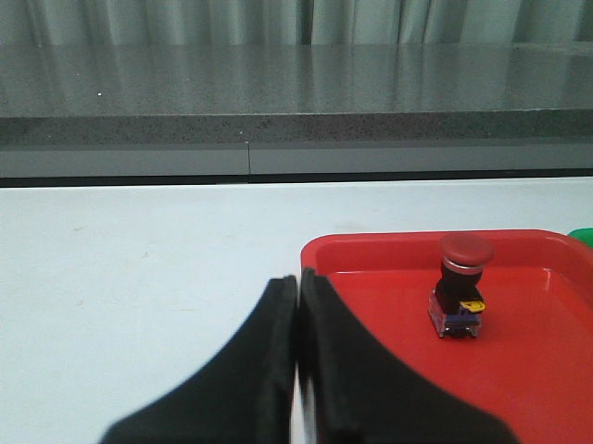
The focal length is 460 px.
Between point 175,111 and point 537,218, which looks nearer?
point 537,218

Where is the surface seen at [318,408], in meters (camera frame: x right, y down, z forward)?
(0.003, 0.034, 0.075)

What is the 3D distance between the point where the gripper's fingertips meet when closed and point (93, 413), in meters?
0.250

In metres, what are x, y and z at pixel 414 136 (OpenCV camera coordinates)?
(0.153, -0.088, 0.597)

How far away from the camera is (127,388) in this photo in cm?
31.9

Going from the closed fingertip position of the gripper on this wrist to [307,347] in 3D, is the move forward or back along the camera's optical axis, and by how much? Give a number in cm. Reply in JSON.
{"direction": "back", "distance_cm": 1.8}

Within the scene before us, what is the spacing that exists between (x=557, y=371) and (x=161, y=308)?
30.9 cm

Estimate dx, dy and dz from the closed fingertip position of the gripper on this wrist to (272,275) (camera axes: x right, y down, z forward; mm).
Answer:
(-23, 35, 319)

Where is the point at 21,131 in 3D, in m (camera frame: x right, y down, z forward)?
(-0.340, -0.089, 0.570)

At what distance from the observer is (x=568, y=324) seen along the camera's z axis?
37.2 centimetres

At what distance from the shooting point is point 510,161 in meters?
0.623

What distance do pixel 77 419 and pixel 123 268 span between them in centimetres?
16.7

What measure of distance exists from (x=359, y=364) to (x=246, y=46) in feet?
3.507

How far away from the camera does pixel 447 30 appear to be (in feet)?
3.678

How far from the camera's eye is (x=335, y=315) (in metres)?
0.089

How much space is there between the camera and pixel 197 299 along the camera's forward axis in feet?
1.321

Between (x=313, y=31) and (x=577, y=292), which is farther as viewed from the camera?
(x=313, y=31)

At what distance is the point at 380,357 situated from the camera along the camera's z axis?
74 millimetres

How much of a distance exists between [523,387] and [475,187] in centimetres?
33.8

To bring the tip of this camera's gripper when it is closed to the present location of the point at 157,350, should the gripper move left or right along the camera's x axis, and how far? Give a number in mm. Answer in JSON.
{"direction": "left", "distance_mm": 105}

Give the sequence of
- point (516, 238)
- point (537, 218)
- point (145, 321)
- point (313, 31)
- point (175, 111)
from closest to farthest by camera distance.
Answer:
point (145, 321), point (516, 238), point (537, 218), point (175, 111), point (313, 31)

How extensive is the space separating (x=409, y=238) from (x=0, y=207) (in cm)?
47.3

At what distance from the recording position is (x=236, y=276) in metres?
0.433

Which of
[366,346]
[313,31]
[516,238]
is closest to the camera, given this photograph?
[366,346]

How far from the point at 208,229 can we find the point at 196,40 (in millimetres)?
725

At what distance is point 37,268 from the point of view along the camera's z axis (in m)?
0.442

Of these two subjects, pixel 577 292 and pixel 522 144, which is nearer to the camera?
pixel 577 292
